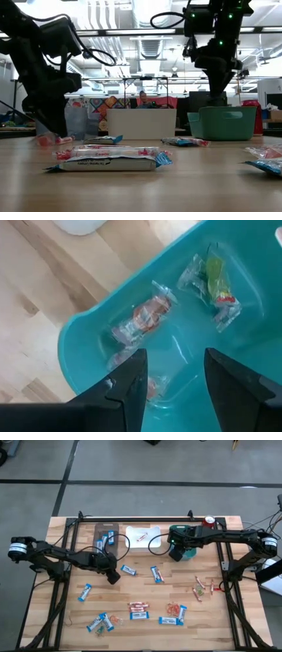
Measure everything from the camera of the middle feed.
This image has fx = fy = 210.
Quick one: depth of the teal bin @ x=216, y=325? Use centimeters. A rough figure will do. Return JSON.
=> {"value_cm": 22}
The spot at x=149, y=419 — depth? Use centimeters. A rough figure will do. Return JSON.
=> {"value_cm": 19}
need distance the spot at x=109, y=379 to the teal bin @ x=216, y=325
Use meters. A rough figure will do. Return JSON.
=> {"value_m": 0.18}
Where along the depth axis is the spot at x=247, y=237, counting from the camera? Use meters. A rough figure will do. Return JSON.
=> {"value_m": 0.19}
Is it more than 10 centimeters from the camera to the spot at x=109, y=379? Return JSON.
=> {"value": false}
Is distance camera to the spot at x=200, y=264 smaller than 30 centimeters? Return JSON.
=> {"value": true}
